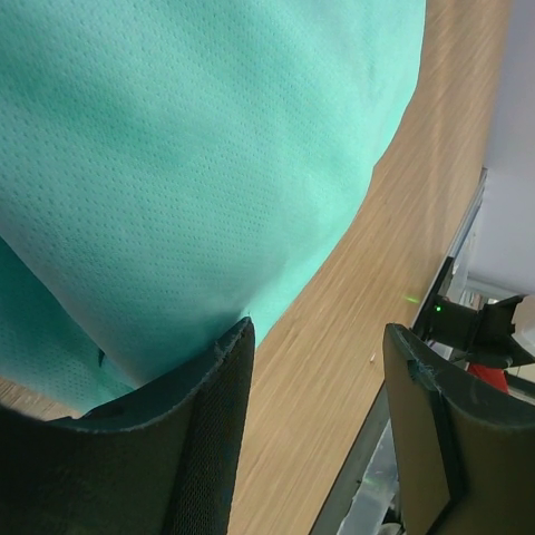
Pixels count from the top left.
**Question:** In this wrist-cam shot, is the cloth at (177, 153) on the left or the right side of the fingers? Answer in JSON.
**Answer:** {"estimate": "left"}

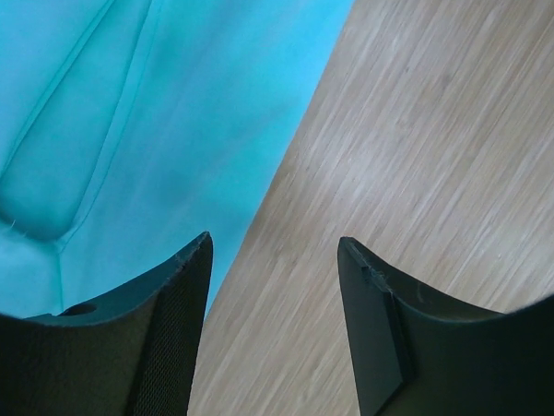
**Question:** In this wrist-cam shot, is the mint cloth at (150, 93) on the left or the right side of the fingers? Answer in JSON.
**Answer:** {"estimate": "left"}

